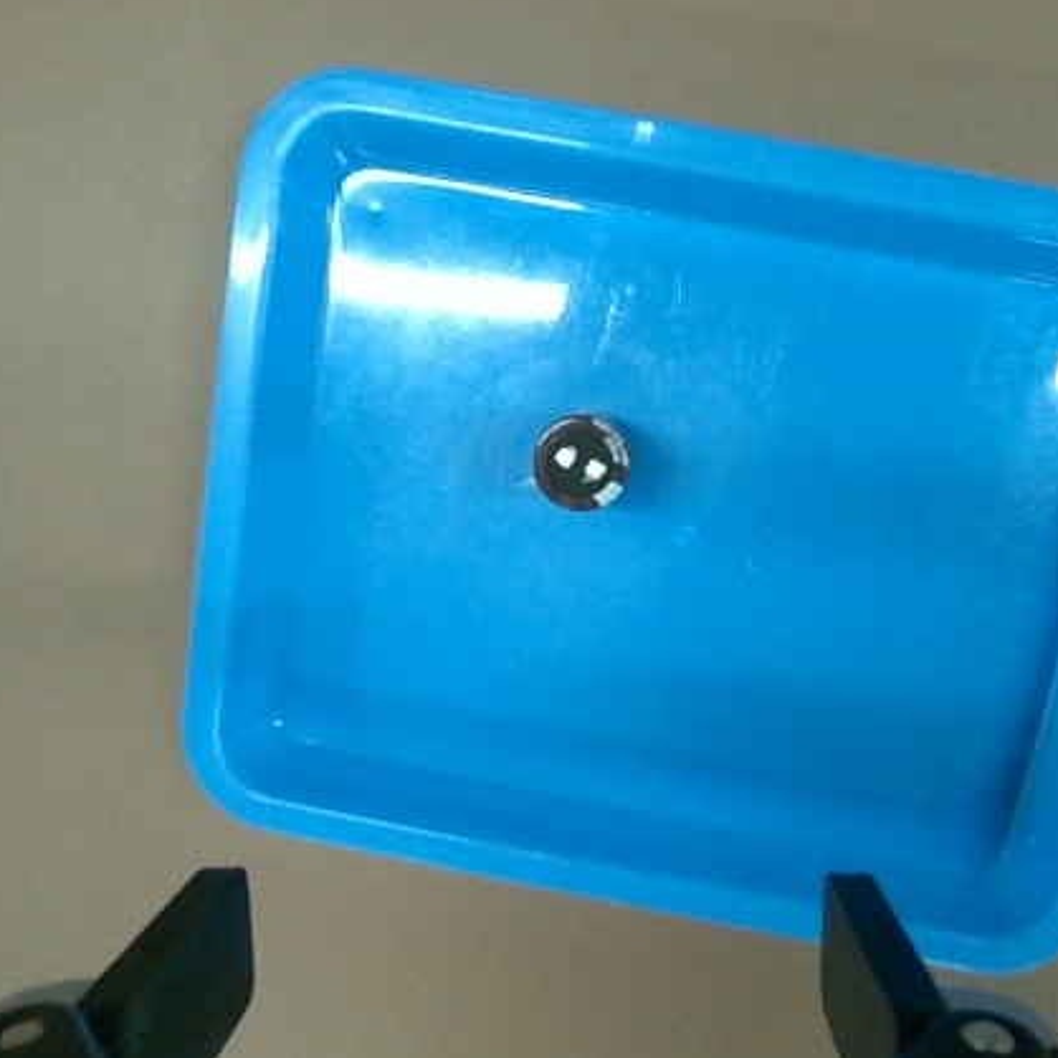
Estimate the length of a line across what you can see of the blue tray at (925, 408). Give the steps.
Real span ~ 26.2 cm
Opposite edges: (637, 901), (775, 142)
Span in pixels = sqrt((775 - 637)**2 + (901 - 142)**2) = 771 px
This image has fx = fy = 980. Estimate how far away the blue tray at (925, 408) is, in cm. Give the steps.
Depth = focal length * real span / span in pixels = 980 * 26.2 / 771 = 33.3 cm
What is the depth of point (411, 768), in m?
0.381
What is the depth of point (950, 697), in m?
0.363
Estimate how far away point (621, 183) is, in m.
0.323
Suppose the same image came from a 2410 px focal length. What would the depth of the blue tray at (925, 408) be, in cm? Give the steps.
Depth = focal length * real span / span in pixels = 2410 * 26.2 / 771 = 81.9 cm
